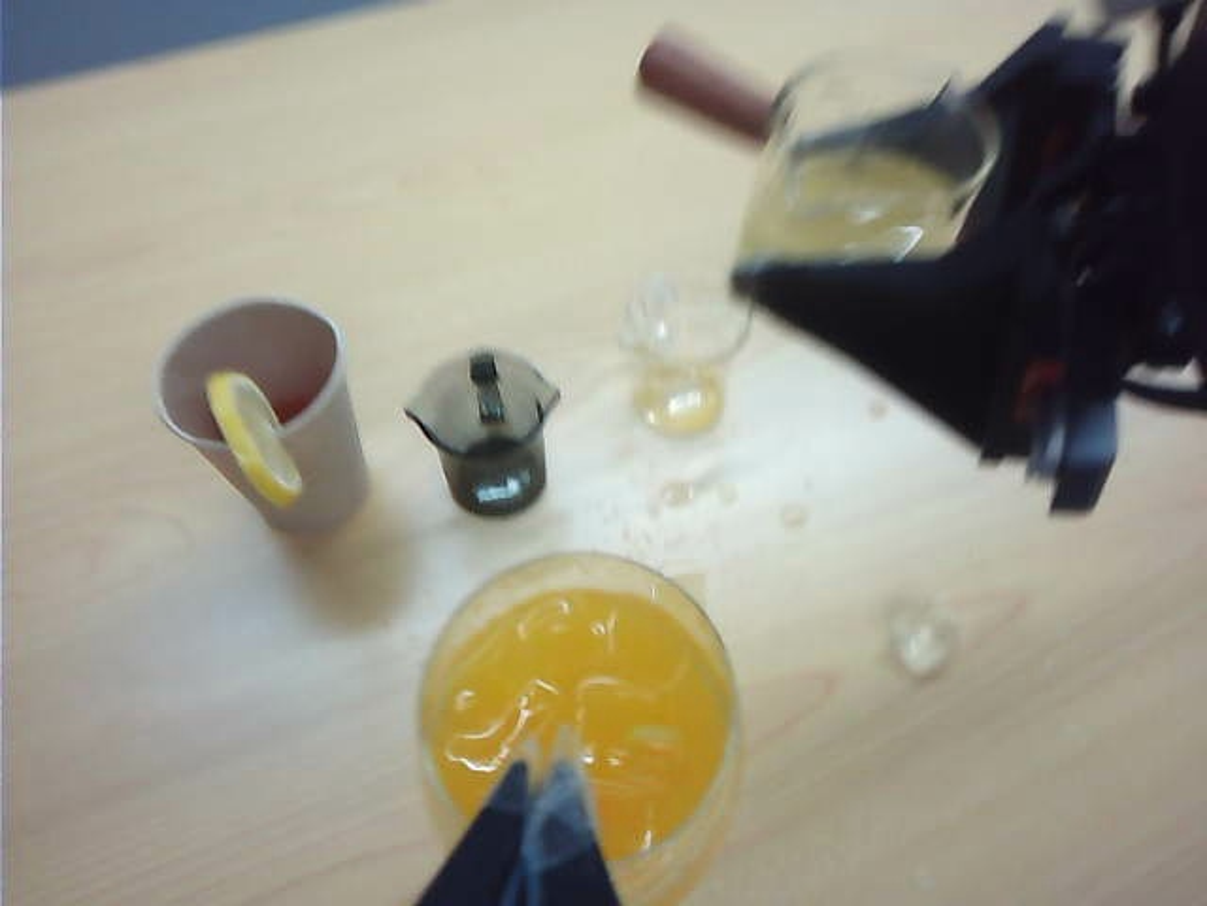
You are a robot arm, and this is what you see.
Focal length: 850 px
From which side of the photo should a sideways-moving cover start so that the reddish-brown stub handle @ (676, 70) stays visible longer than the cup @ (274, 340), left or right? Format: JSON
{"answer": "left"}

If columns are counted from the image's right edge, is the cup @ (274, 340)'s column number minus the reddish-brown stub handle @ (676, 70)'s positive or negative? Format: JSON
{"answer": "positive"}

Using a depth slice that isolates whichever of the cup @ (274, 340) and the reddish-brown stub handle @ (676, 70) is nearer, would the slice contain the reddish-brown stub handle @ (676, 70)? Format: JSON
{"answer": "yes"}

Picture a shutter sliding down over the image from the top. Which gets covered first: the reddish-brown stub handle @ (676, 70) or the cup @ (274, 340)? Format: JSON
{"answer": "the reddish-brown stub handle"}

